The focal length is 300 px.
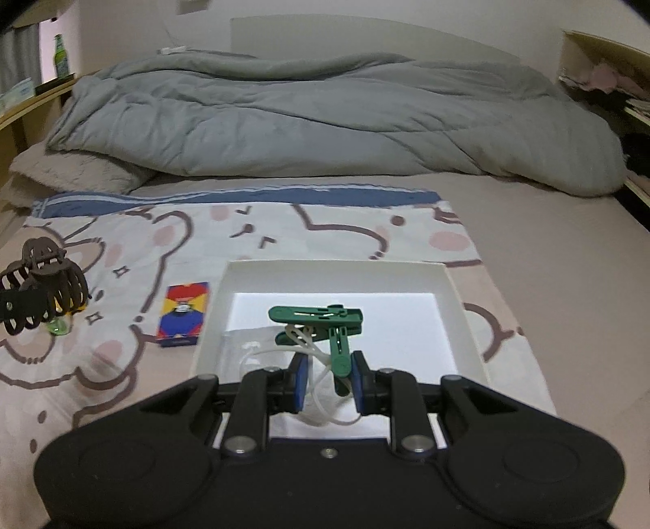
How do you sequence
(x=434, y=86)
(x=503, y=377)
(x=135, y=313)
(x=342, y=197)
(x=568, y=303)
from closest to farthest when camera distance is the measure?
(x=503, y=377)
(x=135, y=313)
(x=568, y=303)
(x=342, y=197)
(x=434, y=86)

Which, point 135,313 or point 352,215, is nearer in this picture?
point 135,313

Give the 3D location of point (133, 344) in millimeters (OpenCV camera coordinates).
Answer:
(-243, 77, 308)

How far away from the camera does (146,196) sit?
599 millimetres

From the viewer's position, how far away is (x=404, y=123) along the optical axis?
61.4cm

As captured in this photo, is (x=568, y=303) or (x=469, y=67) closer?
(x=568, y=303)

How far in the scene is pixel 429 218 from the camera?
0.489m

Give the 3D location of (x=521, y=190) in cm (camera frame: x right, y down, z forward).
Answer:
(50.2, -24.0, 65.7)

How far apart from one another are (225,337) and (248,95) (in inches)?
25.06

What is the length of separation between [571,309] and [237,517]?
537 millimetres

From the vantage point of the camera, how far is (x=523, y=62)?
0.841m

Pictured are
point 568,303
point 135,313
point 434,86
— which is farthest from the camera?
point 434,86

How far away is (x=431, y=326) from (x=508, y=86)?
38.30 inches

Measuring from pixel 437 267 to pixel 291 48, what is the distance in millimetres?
989

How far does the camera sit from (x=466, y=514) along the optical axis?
3.5 centimetres

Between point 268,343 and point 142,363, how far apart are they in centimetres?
15.8

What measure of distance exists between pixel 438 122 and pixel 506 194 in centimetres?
24.1

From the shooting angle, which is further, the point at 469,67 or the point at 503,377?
the point at 469,67

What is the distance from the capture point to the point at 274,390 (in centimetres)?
9.4

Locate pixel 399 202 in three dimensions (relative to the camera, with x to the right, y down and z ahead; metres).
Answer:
(0.127, -0.147, 0.541)

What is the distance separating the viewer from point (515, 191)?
64.9cm

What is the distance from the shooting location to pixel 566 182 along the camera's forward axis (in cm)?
64.8

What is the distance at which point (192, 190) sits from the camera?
1.975 ft
